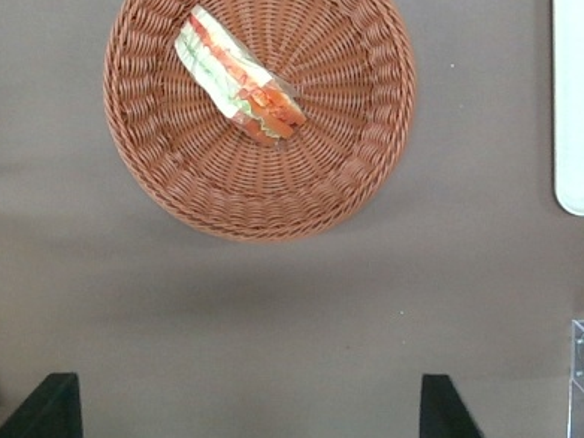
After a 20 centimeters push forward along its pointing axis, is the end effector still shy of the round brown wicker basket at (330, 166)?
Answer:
Yes
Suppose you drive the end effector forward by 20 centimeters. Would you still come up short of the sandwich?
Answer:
Yes
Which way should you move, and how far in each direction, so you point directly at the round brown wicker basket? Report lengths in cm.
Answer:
Move 4.8 centimeters to the right and 1.1 centimeters up to align with the round brown wicker basket.
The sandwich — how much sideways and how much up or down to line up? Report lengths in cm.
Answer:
The offset is 3.6 centimeters to the left and 9.8 centimeters up.
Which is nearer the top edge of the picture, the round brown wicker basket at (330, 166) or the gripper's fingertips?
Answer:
The round brown wicker basket at (330, 166) is nearer the top of the picture than the gripper's fingertips.
